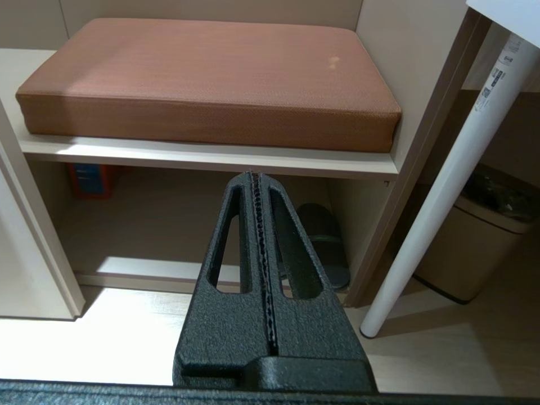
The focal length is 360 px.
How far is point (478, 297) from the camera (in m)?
0.92
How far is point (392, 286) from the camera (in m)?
0.70
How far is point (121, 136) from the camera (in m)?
0.68
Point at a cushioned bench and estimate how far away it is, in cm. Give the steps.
Pixel: (205, 72)
Edges: (34, 72), (390, 91)
Apparent size = √((390 - 34)² + (91 - 72)²) = 357 px
True size ≈ 65.8 cm
Distance from the camera = focal length × true size / apparent size = 360 × 65.8 / 357 = 66.4 cm
